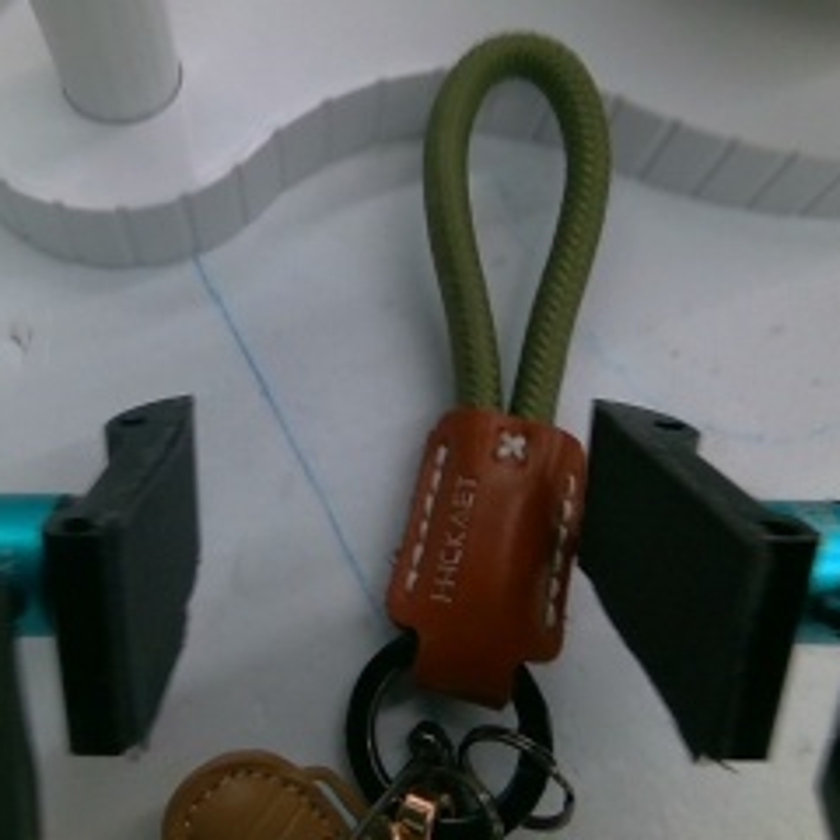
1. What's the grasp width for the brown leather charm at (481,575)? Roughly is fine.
2 cm
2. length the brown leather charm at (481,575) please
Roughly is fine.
4 cm
